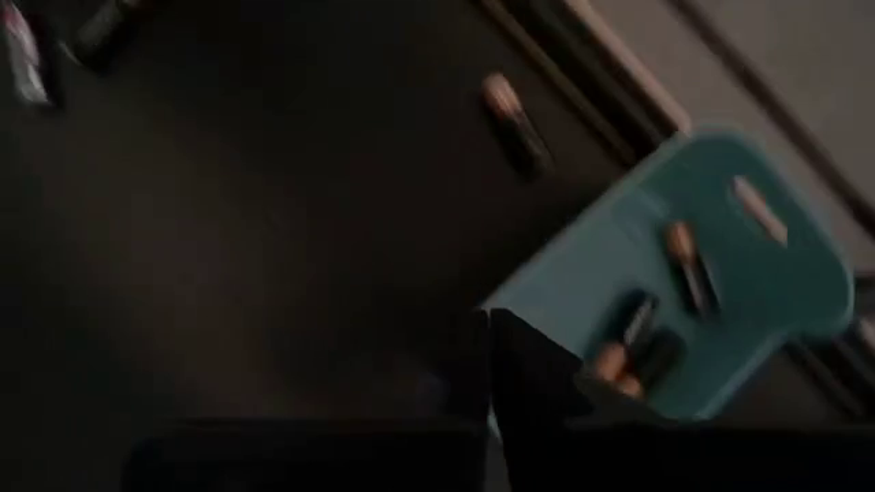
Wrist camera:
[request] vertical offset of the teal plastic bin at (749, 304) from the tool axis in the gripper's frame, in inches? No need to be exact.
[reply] down 2
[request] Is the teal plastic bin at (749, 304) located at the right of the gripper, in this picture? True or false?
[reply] true
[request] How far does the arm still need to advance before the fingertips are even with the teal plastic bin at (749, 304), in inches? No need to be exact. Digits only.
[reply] 4
